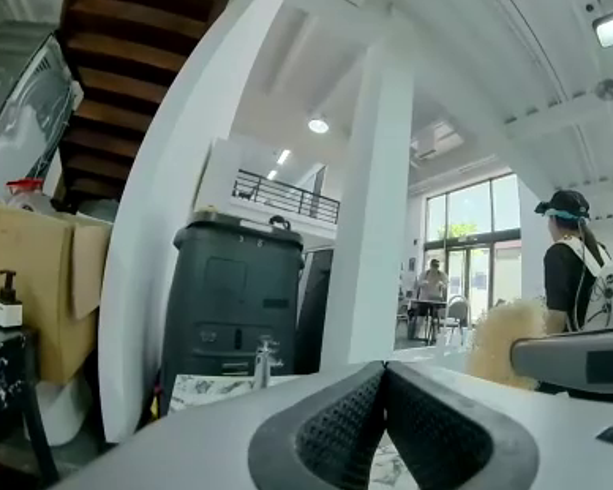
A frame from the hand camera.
Prompt: Along the viewing direction, how far away is the point at column 455, row 162? (in m)
Response: From the lens, the point at column 455, row 162 is about 3.49 m away.

Prompt: Tell me how far into the scene the point at column 250, row 45 sits, measured from the camera. (in m)
Response: Seen from the camera, the point at column 250, row 45 lies at a depth of 1.85 m.

Prompt: The point at column 157, row 264: less than 0.9 m from camera?
Response: no

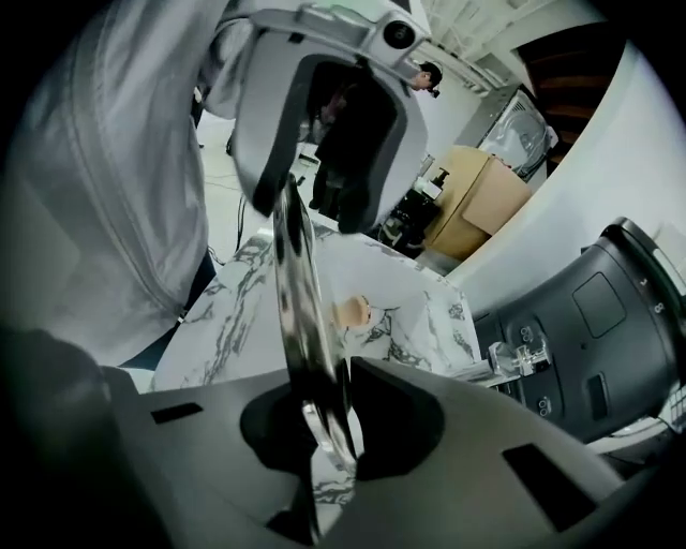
Prompt: Along the viewing direction, how far away is the point at column 429, row 277? (in m)
Response: From the lens, the point at column 429, row 277 is about 0.35 m away.

Prompt: Tell me how far into the scene the point at column 330, row 264 sits, measured from the camera. (in m)
Response: Seen from the camera, the point at column 330, row 264 lies at a depth of 0.38 m.

Prompt: The point at column 459, row 298: less than 0.6 m from camera?
Response: yes

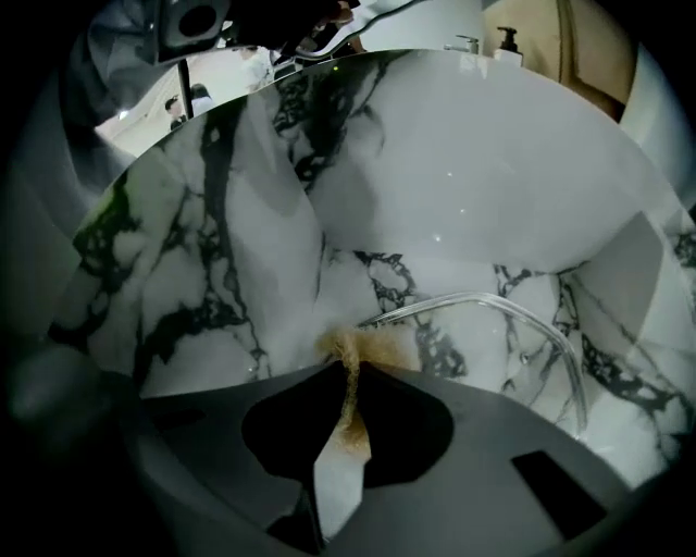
Prompt: Along the viewing direction, how far away is the point at column 309, row 317? (in m)
Response: From the lens, the point at column 309, row 317 is about 0.16 m away.

Prompt: Tell me how far into the scene the point at column 284, row 287 sits, measured from the camera. (in m)
Response: Seen from the camera, the point at column 284, row 287 lies at a depth of 0.12 m.

Prompt: The point at column 373, row 212: less than 0.1 m from camera?
Response: no

